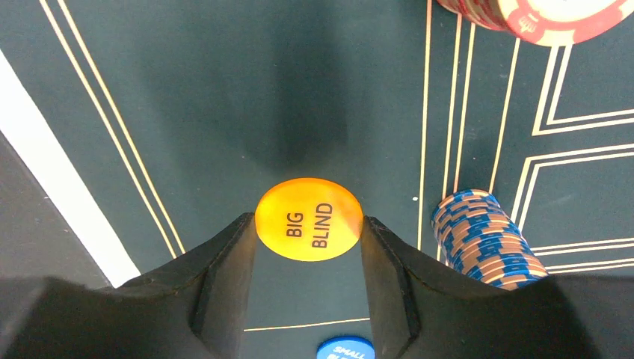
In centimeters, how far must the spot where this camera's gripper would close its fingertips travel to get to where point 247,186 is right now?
5.0

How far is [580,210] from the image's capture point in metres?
0.192

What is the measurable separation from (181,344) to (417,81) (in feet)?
0.455

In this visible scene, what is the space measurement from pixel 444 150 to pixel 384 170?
3.3 cm

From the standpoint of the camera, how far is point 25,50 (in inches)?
5.63

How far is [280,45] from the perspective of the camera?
142mm

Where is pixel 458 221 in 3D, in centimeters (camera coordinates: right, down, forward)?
(7.6, 2.3, 17.1)

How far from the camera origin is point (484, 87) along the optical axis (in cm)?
15.2

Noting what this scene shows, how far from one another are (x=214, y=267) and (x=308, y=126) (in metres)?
0.096

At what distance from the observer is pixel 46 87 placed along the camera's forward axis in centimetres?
15.2

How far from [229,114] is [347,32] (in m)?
0.067

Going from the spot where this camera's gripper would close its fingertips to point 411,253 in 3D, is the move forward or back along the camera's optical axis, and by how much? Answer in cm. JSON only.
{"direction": "back", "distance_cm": 5.4}

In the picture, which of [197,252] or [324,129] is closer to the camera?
[197,252]

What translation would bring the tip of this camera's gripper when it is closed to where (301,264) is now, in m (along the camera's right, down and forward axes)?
(-0.006, 0.039, 0.068)

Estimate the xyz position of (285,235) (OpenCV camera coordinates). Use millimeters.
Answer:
(-13, 25, 145)

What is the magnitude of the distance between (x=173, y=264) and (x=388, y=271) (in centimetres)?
5.8

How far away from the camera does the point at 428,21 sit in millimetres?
137

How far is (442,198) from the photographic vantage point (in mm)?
188

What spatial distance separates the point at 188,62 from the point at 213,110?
0.079 feet

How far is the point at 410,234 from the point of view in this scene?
20.3cm

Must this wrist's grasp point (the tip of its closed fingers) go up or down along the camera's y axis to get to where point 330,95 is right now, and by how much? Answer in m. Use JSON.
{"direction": "up", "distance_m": 0.058}

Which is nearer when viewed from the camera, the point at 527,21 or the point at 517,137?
the point at 527,21

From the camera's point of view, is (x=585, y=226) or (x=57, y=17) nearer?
(x=57, y=17)

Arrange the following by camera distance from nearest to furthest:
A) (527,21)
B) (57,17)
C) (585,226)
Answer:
(527,21) → (57,17) → (585,226)

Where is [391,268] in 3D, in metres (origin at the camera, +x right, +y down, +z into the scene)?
(0.020, 0.023, 0.085)

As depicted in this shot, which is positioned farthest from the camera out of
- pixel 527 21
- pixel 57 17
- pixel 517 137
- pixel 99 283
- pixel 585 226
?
pixel 99 283

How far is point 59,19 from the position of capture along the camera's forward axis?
0.136 m
